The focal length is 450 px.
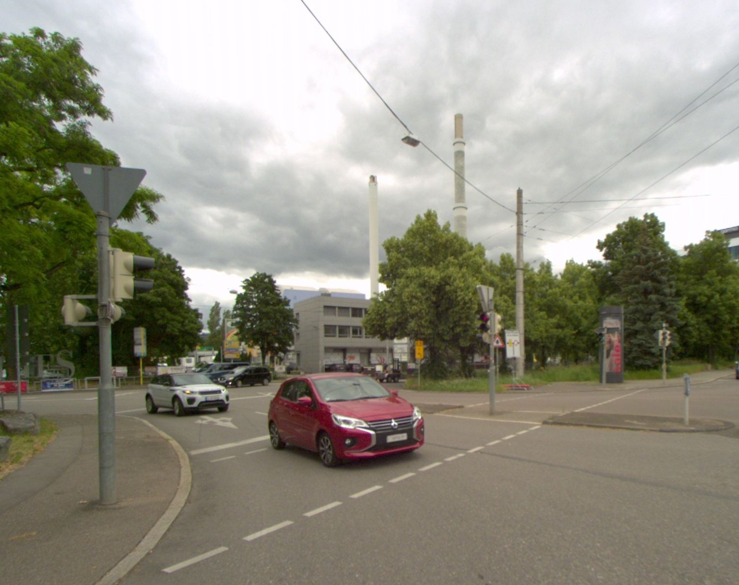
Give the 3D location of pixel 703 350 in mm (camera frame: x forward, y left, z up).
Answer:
(46170, -38659, -6302)

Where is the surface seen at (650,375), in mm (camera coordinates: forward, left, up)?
(28412, -19790, -5582)

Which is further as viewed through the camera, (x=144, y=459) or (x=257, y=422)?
(x=257, y=422)

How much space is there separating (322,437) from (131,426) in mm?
11321

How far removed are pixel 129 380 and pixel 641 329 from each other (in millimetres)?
44318

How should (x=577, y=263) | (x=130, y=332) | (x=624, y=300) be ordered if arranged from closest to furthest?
(x=624, y=300) < (x=130, y=332) < (x=577, y=263)

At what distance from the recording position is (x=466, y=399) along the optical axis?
20389 mm

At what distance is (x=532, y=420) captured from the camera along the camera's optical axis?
36.8 feet

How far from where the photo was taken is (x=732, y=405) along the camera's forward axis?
11626 millimetres

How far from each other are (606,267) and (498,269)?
11.8 meters

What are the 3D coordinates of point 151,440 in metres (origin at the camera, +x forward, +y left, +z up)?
(11.66, 5.38, -3.74)

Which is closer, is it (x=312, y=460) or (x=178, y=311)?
(x=312, y=460)

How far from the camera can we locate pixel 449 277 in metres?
33.5

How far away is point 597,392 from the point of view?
20.1 m

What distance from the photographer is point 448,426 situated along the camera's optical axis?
11370mm

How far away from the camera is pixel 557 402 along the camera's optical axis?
1583 cm

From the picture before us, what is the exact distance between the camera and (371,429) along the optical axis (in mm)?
6555

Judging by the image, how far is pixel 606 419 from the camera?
383 inches

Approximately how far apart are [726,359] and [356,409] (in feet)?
191

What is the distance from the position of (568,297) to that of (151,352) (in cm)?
5036

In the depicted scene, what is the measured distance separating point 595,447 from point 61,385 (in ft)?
135

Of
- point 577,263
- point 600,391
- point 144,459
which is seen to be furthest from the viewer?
point 577,263

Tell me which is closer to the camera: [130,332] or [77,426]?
[77,426]
